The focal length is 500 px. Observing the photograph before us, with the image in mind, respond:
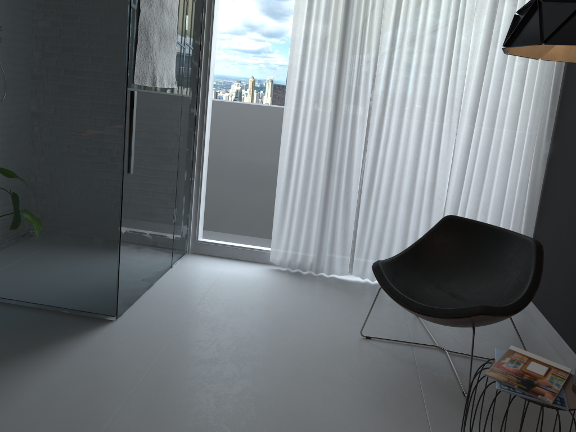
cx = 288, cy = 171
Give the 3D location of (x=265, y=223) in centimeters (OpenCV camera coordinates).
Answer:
(-17, 40, 388)

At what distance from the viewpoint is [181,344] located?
8.50ft

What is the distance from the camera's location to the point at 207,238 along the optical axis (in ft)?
13.0

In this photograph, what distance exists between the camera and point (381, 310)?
3.25 meters

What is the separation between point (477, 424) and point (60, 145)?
245cm

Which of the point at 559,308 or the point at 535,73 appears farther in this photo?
the point at 535,73

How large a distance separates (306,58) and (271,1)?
513 mm

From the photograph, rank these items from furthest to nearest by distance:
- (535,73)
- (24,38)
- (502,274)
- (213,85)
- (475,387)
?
(213,85) → (535,73) → (502,274) → (24,38) → (475,387)

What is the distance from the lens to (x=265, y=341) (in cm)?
271

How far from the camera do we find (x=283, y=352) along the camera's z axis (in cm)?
261

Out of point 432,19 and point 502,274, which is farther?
point 432,19

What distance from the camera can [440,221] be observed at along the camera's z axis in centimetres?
308

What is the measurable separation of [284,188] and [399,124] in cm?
95

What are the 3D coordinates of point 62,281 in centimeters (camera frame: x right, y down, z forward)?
(-126, 61, 278)

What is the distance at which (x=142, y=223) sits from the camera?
9.71ft

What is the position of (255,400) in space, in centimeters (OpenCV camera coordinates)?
(-15, 101, 220)

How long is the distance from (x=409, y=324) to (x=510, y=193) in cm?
120

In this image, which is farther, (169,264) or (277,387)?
(169,264)

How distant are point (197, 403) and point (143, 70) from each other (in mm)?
1693

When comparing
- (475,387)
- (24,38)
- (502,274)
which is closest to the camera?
(475,387)

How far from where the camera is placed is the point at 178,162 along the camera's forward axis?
11.4ft

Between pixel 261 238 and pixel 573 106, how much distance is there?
92.1 inches

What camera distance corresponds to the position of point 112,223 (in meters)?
2.68
